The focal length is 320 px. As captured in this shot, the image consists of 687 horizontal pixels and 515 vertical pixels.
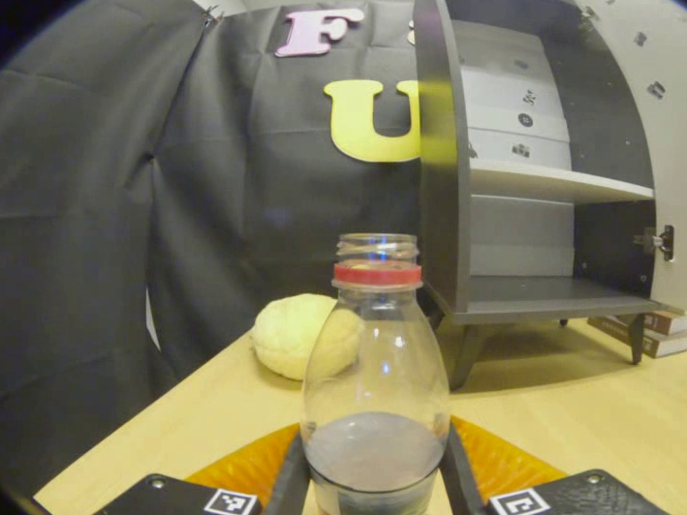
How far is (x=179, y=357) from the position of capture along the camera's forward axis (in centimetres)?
82.5

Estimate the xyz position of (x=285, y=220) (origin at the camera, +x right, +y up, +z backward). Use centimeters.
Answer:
(-15.3, 11.1, -79.3)

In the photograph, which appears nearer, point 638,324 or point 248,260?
point 638,324

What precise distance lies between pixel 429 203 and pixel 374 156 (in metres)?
0.28

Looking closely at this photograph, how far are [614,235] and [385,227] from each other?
54.8 centimetres

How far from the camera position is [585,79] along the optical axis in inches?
16.92

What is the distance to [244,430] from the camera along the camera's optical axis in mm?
301

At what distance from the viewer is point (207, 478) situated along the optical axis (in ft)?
0.24

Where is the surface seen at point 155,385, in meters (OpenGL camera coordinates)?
(-0.568, -0.408, -0.715)

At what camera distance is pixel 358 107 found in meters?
0.78

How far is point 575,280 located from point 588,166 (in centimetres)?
30.3

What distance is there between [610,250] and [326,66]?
96.2cm

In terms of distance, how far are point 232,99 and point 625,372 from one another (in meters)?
1.24

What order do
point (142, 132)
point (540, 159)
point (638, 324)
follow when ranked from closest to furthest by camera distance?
1. point (638, 324)
2. point (540, 159)
3. point (142, 132)

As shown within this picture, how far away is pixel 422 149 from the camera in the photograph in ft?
2.10

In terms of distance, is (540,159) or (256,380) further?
(540,159)

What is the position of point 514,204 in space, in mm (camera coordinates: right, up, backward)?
(367, 138, -593)

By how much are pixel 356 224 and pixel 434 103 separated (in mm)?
402

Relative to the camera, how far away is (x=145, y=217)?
2.429 ft

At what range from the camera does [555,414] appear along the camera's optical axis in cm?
28.0

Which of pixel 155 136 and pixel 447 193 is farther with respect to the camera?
pixel 155 136

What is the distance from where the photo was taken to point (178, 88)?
79.6cm

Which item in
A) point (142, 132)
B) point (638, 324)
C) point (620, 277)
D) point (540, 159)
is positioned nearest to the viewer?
point (638, 324)
